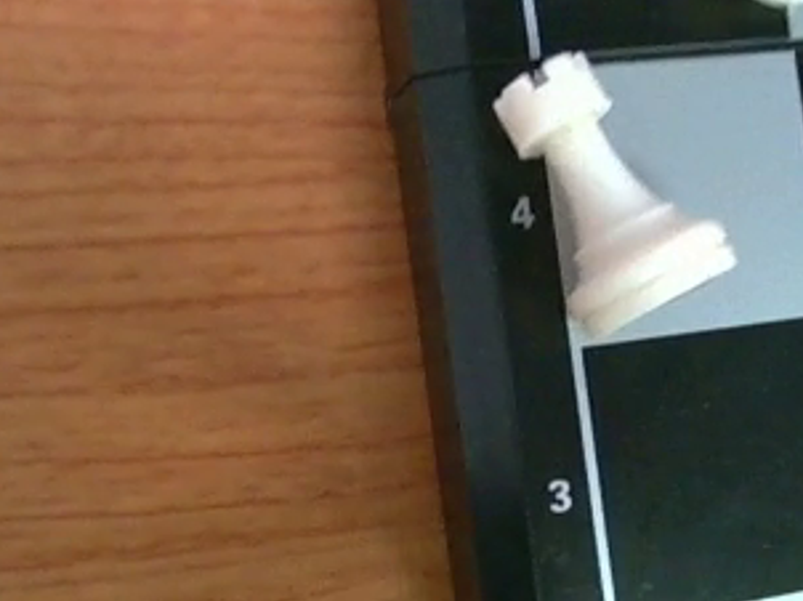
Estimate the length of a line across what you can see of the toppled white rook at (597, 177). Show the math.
Actual size ≈ 2.9 cm
Edges: (540, 67), (664, 305)
Apparent size = √((664 − 540)² + (305 − 67)²) = 268 px
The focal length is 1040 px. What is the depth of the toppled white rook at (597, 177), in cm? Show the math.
Distance from the camera = focal length × actual size ÷ apparent size = 1040 × 2.9 ÷ 268 = 11.3 cm
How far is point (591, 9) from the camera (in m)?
0.119
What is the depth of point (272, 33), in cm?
12.8
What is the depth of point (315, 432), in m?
0.127
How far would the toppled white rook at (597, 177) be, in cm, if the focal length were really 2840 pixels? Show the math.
Distance from the camera = focal length × actual size ÷ apparent size = 2840 × 2.9 ÷ 268 = 30.7 cm
